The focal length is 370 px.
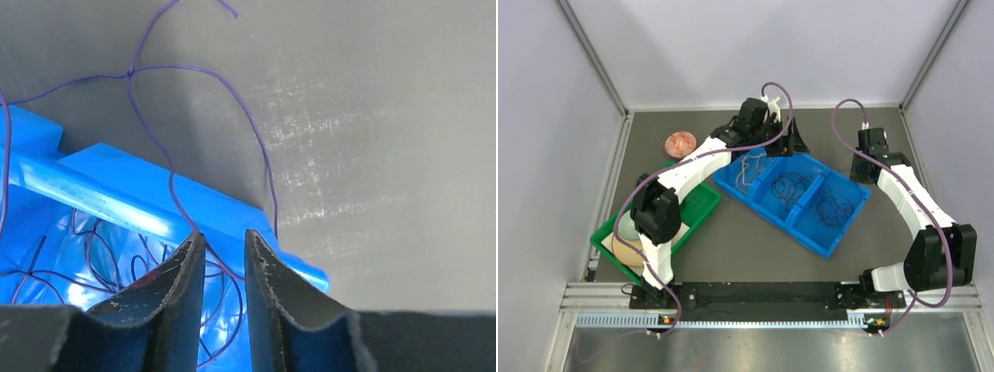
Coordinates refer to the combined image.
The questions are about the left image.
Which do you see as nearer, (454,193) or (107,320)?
(107,320)

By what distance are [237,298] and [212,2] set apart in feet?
0.682

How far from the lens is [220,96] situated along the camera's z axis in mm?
244

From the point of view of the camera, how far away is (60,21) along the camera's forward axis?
225 mm

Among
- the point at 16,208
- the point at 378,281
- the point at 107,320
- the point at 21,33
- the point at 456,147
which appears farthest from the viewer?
the point at 378,281

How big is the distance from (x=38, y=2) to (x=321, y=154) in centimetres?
20.8

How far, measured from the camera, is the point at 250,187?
26.3 centimetres

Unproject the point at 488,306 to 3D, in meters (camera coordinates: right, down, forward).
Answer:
(0.194, 0.097, 0.301)

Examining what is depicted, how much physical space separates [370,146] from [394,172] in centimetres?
2.7

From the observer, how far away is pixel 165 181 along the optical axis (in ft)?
0.713

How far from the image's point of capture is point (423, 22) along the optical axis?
0.239m

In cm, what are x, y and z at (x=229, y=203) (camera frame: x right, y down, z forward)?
(-1.2, 1.1, 23.4)

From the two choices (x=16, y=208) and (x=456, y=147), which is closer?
(x=16, y=208)

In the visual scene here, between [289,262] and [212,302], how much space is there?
0.441 feet

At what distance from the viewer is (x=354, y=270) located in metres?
0.286

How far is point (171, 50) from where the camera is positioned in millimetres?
235

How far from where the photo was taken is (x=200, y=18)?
0.757ft
